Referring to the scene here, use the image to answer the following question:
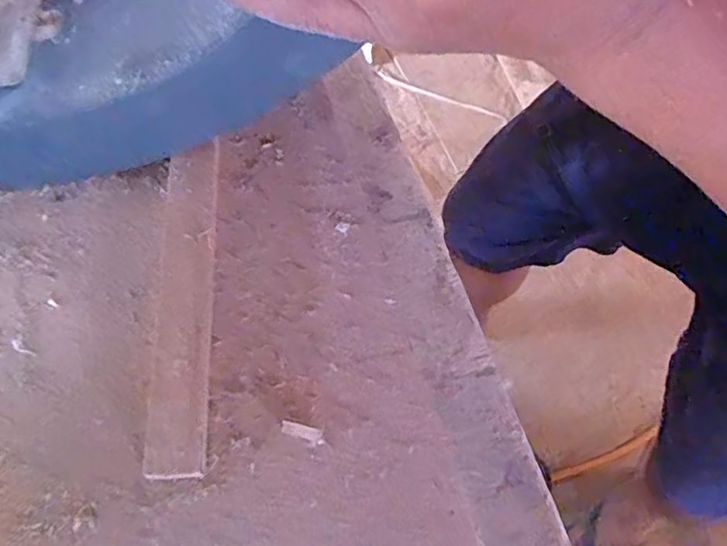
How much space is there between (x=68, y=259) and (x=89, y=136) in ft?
0.192

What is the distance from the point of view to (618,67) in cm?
20.3

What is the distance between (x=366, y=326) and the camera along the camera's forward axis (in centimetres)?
26.2

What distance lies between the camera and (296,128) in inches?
12.12

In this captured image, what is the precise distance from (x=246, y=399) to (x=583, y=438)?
100.9cm

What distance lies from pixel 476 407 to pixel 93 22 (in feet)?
0.912

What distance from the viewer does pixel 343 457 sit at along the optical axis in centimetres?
23.6

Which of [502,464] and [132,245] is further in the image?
[502,464]

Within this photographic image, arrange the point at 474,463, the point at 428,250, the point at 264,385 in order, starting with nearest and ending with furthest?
the point at 264,385 < the point at 474,463 < the point at 428,250

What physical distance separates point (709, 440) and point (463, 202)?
1.223 ft

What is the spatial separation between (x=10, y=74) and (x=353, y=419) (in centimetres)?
21.6

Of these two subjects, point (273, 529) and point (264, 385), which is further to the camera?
point (264, 385)

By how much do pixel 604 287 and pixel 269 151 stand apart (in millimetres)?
1027

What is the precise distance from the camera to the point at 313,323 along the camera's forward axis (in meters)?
0.260

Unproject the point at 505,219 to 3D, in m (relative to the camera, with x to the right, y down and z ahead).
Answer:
(0.167, -0.063, 0.674)

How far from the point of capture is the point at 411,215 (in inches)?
14.82

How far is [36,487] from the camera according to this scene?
0.758 ft

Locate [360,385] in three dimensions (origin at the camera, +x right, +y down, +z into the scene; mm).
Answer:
(-1, 48, 249)

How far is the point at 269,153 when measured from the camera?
30.1 cm

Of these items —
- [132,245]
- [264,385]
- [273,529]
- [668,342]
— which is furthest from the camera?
[668,342]

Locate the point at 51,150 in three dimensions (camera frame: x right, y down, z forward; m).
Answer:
(-0.147, -0.057, 0.271)

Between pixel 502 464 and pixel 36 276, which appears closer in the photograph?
pixel 36 276

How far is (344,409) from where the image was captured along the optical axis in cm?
24.4
